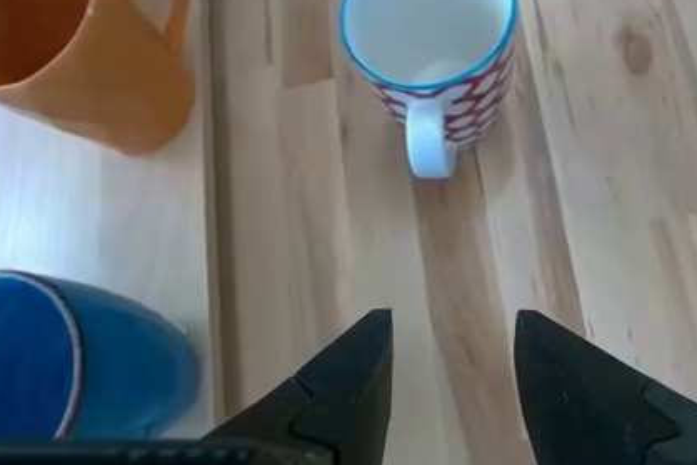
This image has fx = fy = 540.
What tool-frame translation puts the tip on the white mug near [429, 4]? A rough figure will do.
0 cm to the left, then 8 cm up, then 21 cm forward
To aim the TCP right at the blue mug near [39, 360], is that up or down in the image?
down
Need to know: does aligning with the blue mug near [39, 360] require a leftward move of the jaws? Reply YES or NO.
YES
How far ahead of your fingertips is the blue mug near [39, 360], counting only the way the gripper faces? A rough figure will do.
about 12 cm
